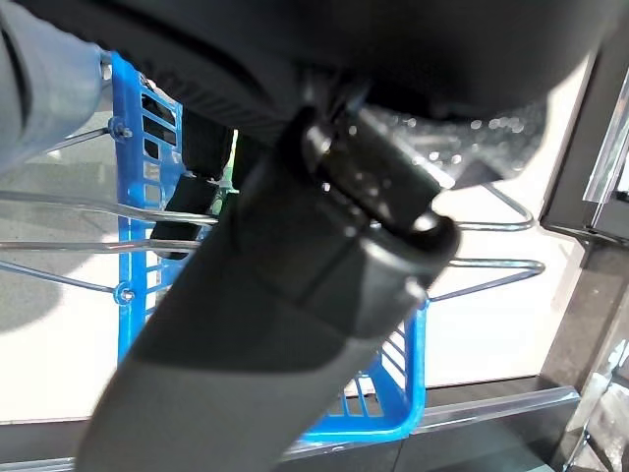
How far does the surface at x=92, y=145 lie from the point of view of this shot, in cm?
About 45.0 centimetres.
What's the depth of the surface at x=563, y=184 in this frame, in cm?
About 82.6 centimetres.
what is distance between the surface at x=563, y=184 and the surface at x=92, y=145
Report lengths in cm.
About 110.0 centimetres.
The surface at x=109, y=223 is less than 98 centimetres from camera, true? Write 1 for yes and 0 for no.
1
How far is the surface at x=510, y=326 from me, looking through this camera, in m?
About 0.977 metres.
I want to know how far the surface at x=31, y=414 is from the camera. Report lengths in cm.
About 50.7 centimetres.
